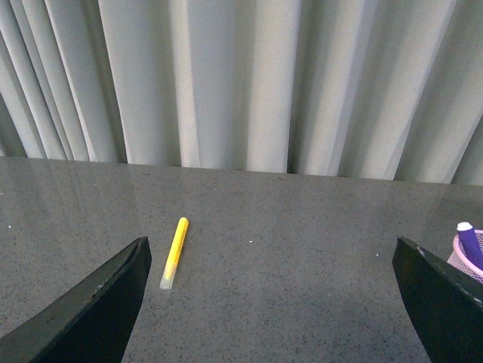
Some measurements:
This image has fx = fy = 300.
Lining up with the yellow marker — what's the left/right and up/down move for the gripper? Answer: 10.4 cm to the left, 22.9 cm down.
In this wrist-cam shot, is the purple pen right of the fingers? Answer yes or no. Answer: Yes.
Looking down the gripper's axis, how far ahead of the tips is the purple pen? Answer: 18.6 cm.
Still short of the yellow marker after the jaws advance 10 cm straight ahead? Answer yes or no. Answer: Yes.
